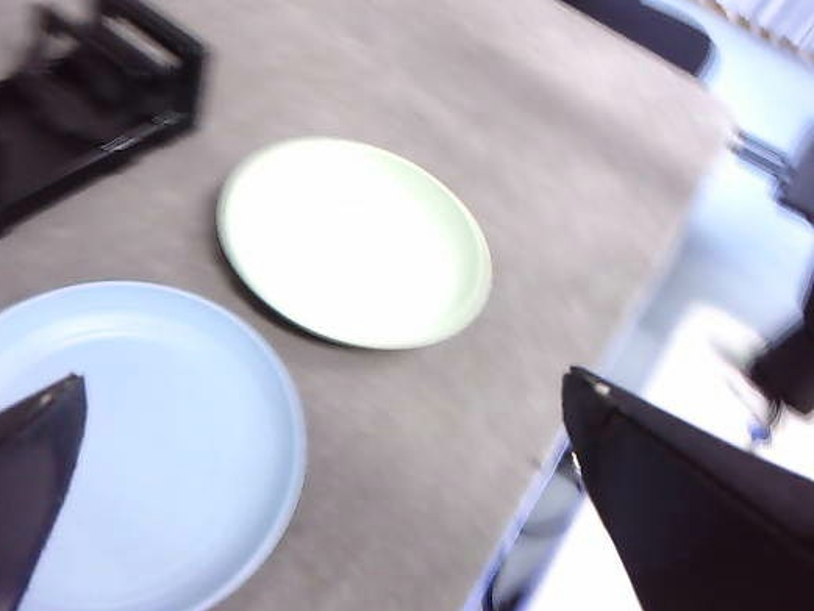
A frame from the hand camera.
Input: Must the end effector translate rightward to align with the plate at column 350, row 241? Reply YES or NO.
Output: YES.
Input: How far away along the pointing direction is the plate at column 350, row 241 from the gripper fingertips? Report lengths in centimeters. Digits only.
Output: 39.6
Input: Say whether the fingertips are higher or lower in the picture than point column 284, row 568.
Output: Higher.
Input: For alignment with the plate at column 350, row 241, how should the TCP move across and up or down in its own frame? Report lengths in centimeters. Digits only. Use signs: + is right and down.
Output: [1.9, 11.1]
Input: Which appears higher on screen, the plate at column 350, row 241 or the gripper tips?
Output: The plate at column 350, row 241.
